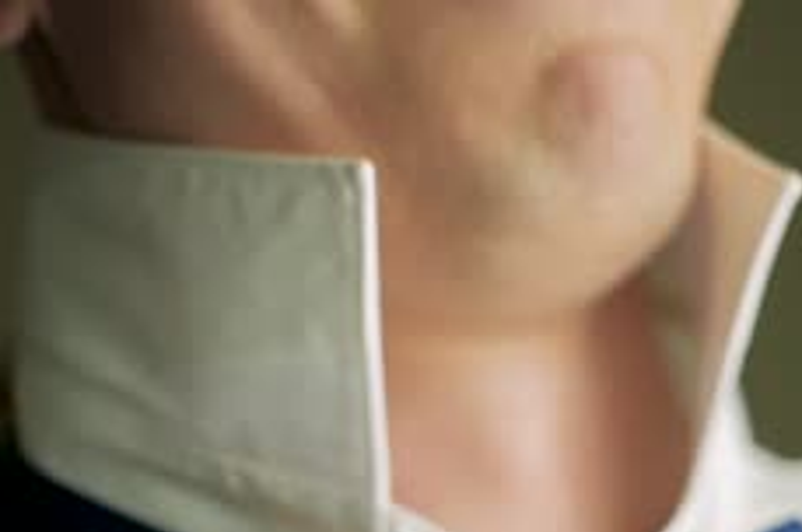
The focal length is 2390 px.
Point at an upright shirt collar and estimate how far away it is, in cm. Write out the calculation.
Location: (288, 355)
Edges: (22, 334), (737, 376)
Size in pixels = sqrt((737 - 22)**2 + (376 - 334)**2) = 716 px
True size ~ 14.0 cm
Distance = focal length * true size / size in pixels = 2390 * 14.0 / 716 = 46.7 cm
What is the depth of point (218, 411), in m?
0.466
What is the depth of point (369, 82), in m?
0.441
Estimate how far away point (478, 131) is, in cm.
44.0
